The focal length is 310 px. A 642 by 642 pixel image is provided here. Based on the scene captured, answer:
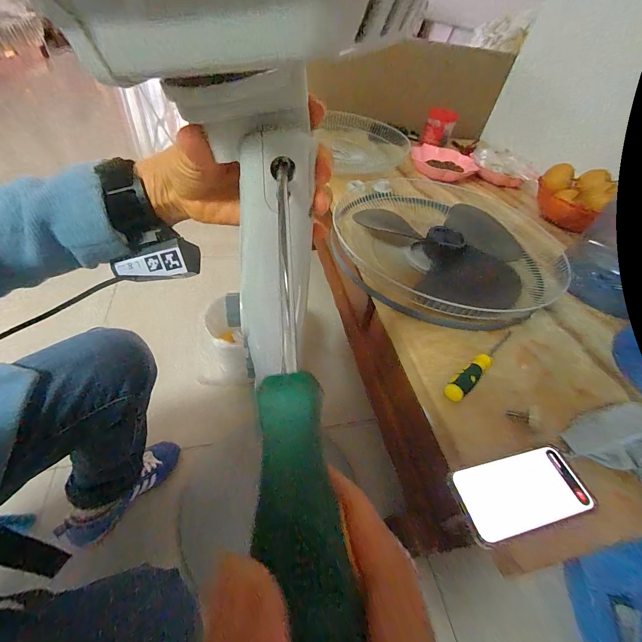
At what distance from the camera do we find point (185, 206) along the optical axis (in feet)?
0.803

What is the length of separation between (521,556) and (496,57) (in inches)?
66.67

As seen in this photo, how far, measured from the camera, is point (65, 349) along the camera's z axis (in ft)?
1.348

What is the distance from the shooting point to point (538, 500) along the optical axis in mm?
332

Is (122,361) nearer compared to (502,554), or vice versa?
(502,554)

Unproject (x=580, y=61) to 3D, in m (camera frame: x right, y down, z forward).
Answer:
(1.200, -1.198, 1.443)

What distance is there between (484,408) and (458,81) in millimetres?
1566

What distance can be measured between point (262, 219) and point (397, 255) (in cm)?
49.7

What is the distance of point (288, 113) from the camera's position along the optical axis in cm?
15.9

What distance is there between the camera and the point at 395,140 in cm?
110.9

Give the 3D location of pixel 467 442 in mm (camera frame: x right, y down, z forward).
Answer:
(177, 146, 376)

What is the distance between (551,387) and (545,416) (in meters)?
0.062

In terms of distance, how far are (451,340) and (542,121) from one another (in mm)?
1807

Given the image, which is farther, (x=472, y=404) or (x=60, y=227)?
(x=472, y=404)

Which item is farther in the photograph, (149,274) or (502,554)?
(502,554)

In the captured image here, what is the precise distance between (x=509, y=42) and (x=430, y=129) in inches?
30.02

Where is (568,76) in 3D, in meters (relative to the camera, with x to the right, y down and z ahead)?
(1.185, -1.169, 1.492)

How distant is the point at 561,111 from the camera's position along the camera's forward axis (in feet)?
5.074

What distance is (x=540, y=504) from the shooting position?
1.081 ft

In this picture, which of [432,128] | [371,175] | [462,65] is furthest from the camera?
[462,65]

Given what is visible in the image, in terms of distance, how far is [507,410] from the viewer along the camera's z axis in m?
0.415

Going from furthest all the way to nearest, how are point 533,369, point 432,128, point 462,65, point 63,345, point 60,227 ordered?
point 462,65 → point 432,128 → point 533,369 → point 63,345 → point 60,227

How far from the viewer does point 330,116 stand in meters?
1.128
